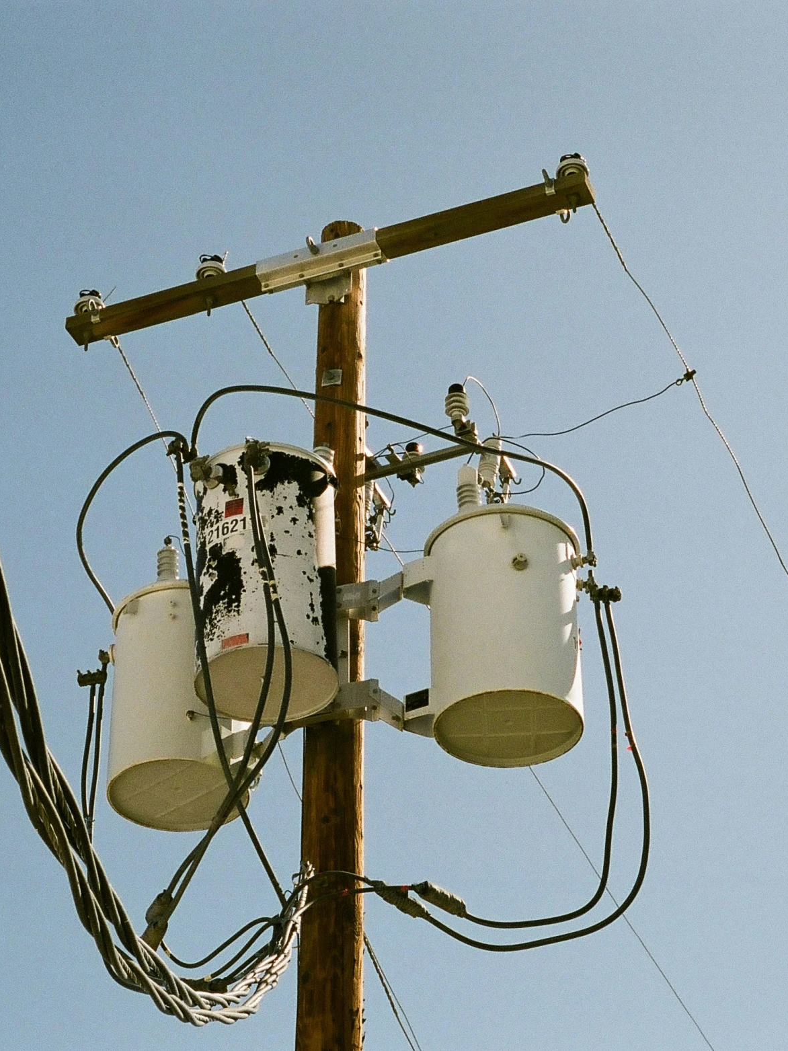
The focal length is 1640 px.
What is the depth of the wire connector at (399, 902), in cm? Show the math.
Opposite edges: (379, 884), (430, 917)
Physical size ~ 20.2 cm
Apparent size = sqrt((430 - 379)**2 + (917 - 884)**2) = 61 px
Depth = focal length * physical size / apparent size = 1640 * 20.2 / 61 = 543.1 cm
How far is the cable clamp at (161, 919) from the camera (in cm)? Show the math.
Opposite edges: (169, 889), (148, 944)
Physical size ~ 19.0 cm
Apparent size = sqrt((169 - 148)**2 + (944 - 889)**2) = 59 px
Depth = focal length * physical size / apparent size = 1640 * 19.0 / 59 = 528.1 cm
